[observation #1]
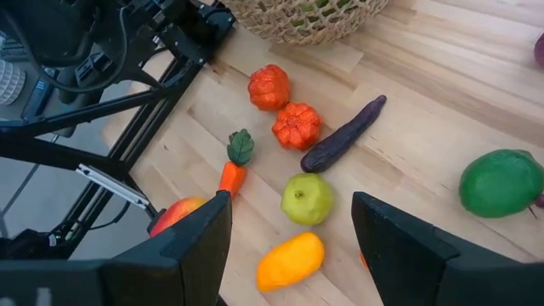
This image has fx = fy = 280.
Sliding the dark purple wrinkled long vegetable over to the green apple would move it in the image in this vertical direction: down.
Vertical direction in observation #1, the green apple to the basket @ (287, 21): up.
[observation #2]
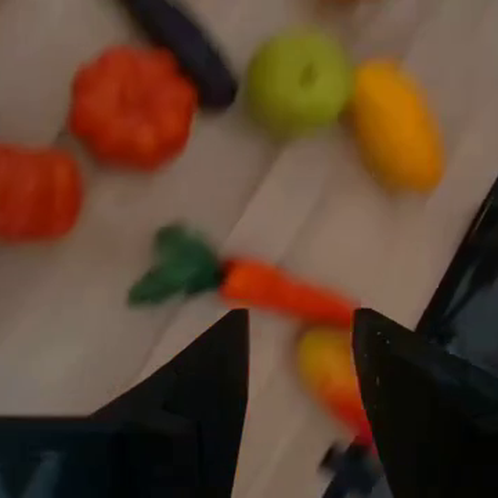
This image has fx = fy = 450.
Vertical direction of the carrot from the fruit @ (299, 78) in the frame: down
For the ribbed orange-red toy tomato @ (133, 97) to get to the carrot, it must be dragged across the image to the right.
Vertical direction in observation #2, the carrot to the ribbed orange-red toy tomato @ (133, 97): up.
